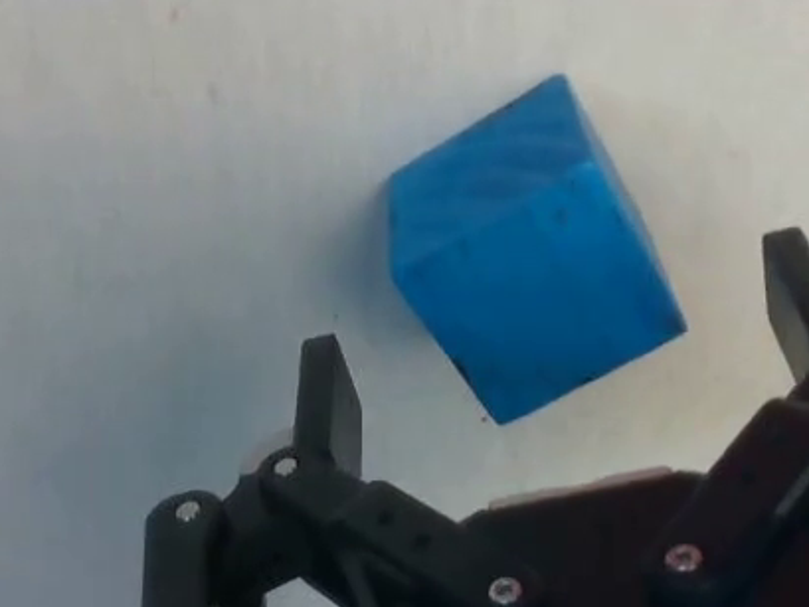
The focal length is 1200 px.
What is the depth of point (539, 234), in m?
0.254
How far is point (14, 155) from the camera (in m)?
0.293
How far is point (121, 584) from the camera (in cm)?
38.3
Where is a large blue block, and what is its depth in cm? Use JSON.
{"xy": [525, 261], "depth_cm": 25.8}
